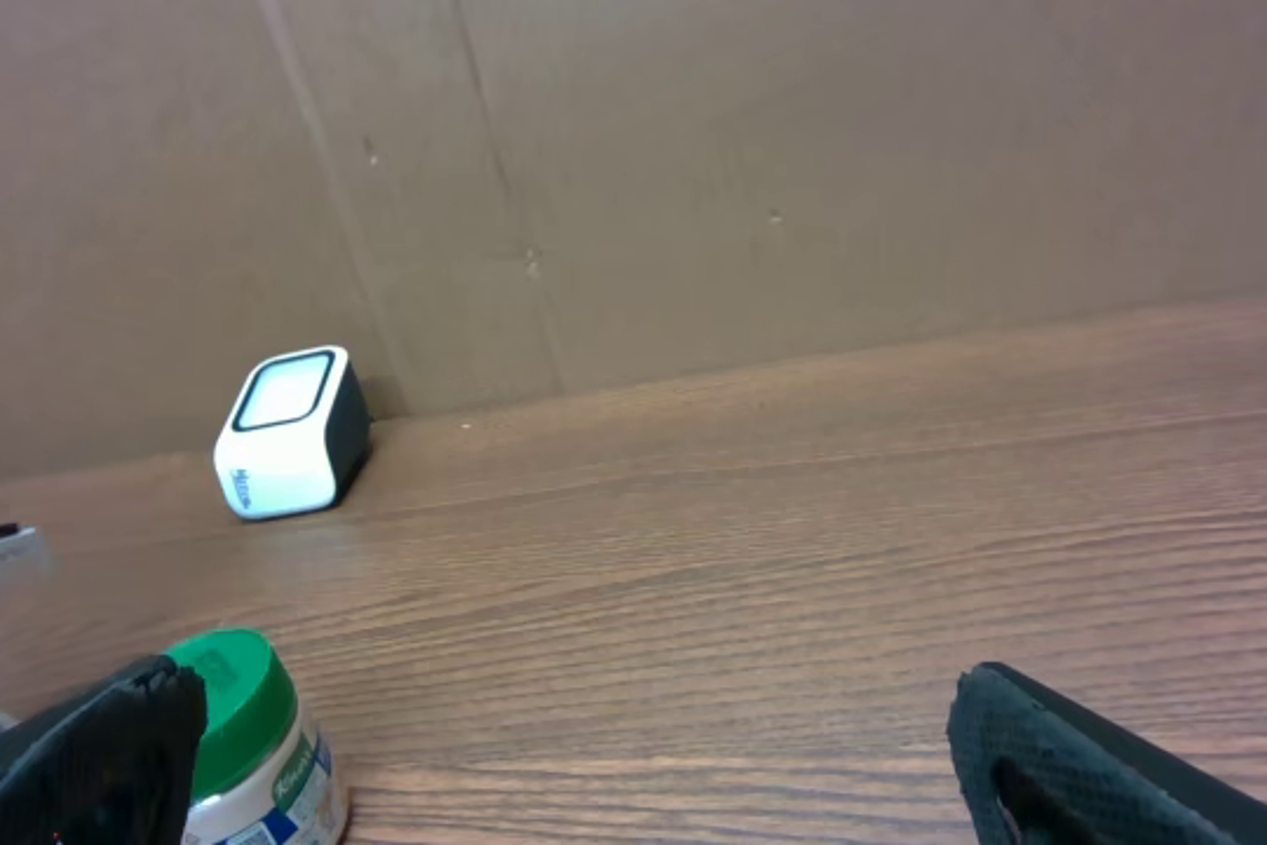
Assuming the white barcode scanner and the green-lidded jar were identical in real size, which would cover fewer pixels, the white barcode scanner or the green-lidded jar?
The white barcode scanner
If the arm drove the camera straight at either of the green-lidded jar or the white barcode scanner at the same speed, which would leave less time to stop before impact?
The green-lidded jar
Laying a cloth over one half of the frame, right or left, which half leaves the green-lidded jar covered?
Left
